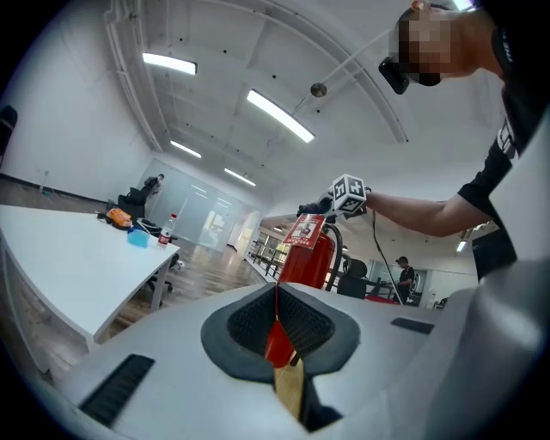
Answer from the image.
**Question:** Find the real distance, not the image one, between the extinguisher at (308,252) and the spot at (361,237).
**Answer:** Roughly 6.08 m.

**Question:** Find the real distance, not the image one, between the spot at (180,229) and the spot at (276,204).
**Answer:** Roughly 3.95 m.

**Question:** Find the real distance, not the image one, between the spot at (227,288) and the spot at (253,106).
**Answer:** Roughly 3.98 m.

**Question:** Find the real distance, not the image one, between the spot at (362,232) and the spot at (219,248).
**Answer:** Roughly 6.08 m.

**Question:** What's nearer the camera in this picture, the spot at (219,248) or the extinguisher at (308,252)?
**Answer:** The extinguisher at (308,252).

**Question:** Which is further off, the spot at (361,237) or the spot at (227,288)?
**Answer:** The spot at (361,237).

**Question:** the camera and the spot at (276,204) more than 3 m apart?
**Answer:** Yes.

